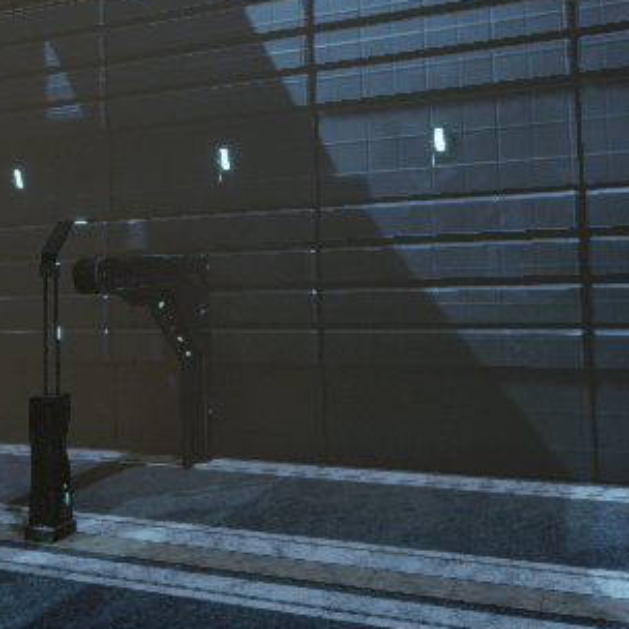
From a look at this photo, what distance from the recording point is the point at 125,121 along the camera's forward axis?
1748 cm

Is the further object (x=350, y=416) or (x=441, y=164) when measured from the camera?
(x=350, y=416)

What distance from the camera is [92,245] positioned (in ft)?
60.0

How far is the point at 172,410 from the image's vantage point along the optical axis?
17807 millimetres

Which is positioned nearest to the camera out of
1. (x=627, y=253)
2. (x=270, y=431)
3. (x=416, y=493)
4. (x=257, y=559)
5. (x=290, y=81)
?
(x=257, y=559)

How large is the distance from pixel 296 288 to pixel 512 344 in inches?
206

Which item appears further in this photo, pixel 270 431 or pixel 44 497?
pixel 270 431

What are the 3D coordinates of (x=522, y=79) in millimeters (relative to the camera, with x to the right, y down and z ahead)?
(4356, -4924, 12866)

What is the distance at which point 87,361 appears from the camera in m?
18.7

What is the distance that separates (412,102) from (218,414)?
8.90 metres

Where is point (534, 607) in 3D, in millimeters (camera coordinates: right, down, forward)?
(2990, 3833, 9115)

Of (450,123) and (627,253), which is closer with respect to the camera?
(627,253)

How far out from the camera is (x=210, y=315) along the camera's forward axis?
55.2 ft

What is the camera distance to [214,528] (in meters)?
12.9

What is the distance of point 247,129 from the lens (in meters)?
16.1

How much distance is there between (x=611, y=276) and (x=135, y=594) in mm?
9812

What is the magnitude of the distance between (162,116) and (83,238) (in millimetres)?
3940

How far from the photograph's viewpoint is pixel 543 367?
13.3m

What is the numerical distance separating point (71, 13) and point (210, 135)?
5540mm

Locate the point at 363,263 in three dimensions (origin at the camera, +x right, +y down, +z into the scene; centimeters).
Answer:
(116, -120, 1488)

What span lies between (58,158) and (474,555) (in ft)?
48.6

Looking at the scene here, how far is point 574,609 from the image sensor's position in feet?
29.4

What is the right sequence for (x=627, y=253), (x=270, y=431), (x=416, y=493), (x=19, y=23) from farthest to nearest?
(x=19, y=23), (x=270, y=431), (x=416, y=493), (x=627, y=253)
